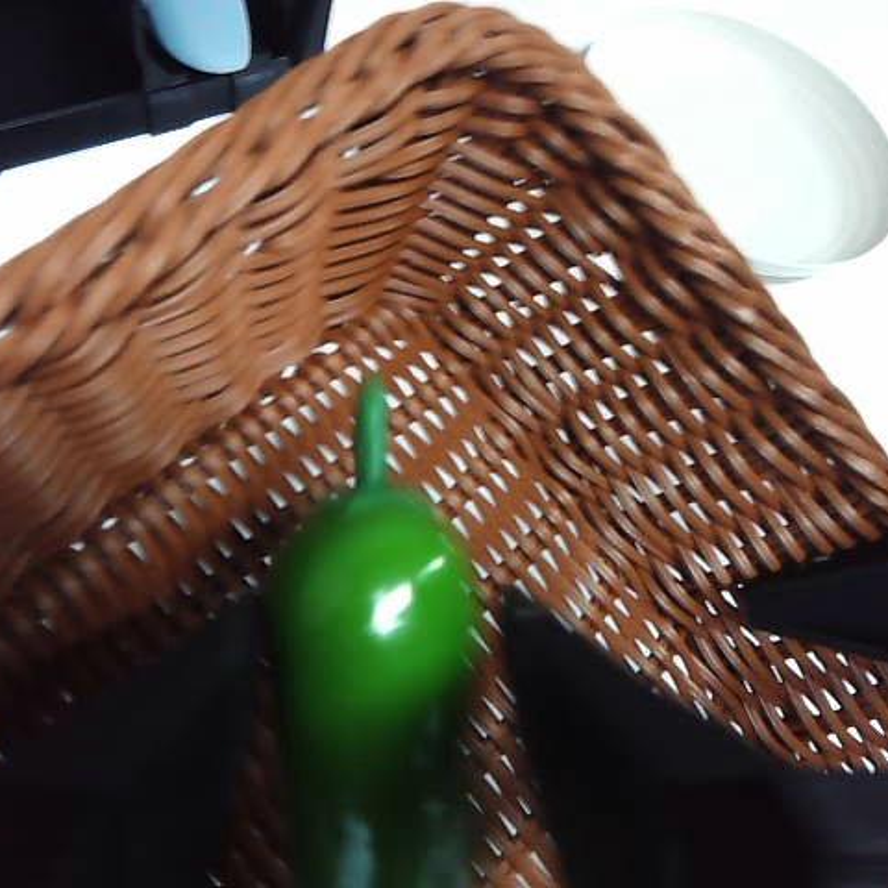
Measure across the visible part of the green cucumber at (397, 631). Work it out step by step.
Real size ≈ 3.2 cm
Opposite edges: (272, 631), (478, 631)
Apparent size = 478 - 272 = 206 px
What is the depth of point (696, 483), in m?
0.232
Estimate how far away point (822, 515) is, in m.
0.210
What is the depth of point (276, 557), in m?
0.131
